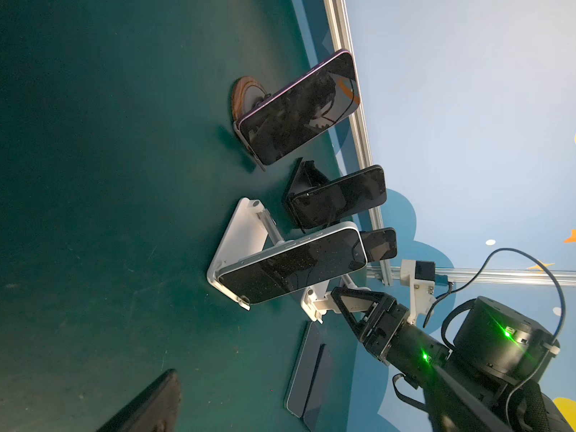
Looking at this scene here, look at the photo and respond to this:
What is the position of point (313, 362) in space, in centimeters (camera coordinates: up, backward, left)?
(-26.3, -44.6, -4.9)

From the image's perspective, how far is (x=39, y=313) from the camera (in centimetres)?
14.7

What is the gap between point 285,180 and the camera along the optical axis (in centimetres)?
39.2

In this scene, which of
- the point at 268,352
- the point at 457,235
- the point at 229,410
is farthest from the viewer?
the point at 457,235

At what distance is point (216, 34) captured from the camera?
0.910 ft

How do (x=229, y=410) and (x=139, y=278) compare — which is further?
(x=229, y=410)

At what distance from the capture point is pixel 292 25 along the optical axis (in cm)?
43.2

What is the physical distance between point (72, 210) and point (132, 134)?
2.62 inches

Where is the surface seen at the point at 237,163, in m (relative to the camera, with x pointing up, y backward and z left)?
(0.057, -0.298, 0.059)

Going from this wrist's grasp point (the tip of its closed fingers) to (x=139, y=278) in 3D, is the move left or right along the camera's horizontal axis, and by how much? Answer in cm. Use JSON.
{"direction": "left", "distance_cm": 12.2}

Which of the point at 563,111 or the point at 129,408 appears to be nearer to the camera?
the point at 129,408

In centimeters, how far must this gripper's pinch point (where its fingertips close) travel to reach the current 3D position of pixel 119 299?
15.7

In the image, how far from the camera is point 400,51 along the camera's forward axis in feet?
1.473

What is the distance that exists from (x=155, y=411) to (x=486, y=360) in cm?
27.3

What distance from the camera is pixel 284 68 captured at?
0.404 meters

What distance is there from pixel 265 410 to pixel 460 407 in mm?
330

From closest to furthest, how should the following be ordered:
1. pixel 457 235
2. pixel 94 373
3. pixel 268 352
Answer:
pixel 94 373 → pixel 268 352 → pixel 457 235

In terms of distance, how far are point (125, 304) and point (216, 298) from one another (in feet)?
0.295

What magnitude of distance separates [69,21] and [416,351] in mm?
389

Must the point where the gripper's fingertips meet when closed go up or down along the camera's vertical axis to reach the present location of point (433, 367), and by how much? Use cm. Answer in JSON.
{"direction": "down", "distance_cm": 9.3}

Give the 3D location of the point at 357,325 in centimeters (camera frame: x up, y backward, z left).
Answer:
(-12.6, -28.4, -8.6)

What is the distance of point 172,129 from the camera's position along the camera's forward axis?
0.741 feet

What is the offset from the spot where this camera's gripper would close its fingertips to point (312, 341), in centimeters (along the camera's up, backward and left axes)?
(-16.9, -35.7, -4.2)

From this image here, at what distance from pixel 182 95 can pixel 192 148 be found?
1.75 inches

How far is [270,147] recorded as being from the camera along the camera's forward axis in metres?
0.308

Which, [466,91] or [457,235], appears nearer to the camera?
[466,91]

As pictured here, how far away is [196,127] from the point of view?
0.817 feet
